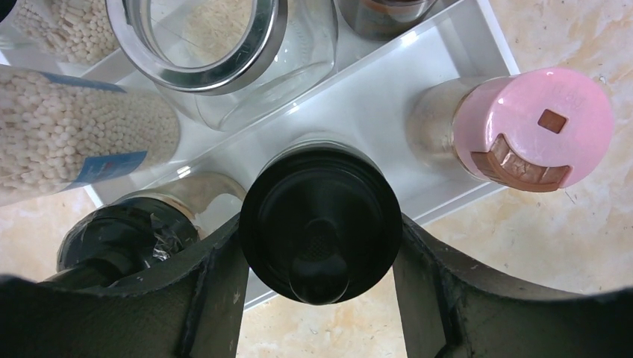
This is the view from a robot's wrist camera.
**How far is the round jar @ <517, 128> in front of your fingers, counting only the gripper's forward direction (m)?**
0.009 m

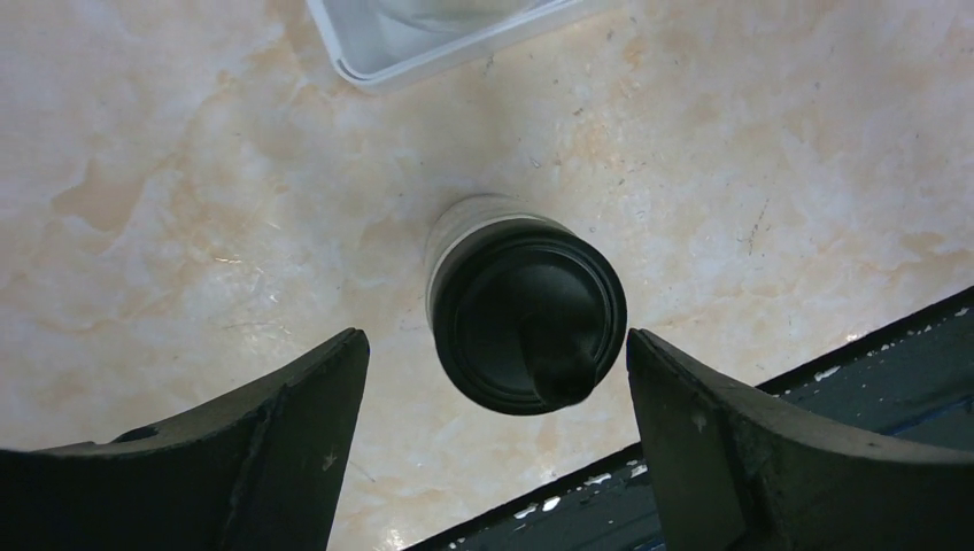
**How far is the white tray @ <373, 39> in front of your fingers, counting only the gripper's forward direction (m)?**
0.146 m

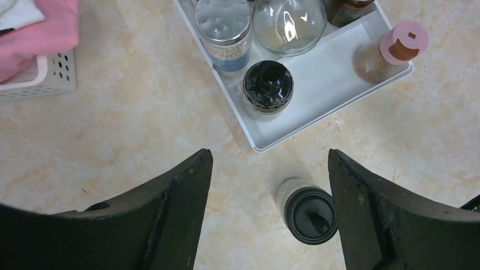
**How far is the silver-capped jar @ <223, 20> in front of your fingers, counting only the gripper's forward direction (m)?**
0.169 m

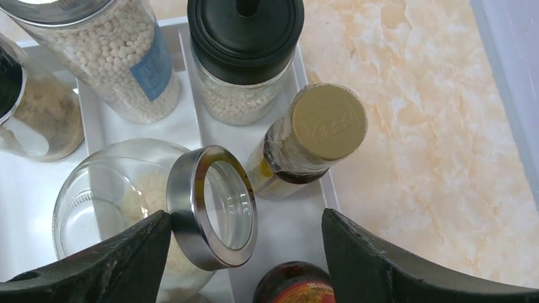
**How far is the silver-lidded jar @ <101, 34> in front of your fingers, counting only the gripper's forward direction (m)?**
0.056 m

